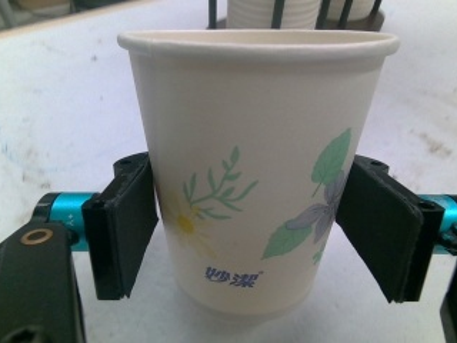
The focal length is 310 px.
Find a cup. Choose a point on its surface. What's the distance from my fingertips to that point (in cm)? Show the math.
Where the fingertips would meet: at (245, 191), depth ≈ 11.4 cm
Cup: at (259, 163), depth ≈ 6.7 cm
Ahead = object depth - fingertip depth = 6.7 - 11.4 = -4.7 cm
Right of the fingertips ≈ -0.1 cm
Down from the fingertips ≈ -0.9 cm
Total distance = √(ahead² + right² + down²) = √((-4.7)² + (-0.1)² + (-0.9)²) = 4.8 cm
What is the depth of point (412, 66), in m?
0.260
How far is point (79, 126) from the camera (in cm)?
19.6
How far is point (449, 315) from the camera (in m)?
0.068
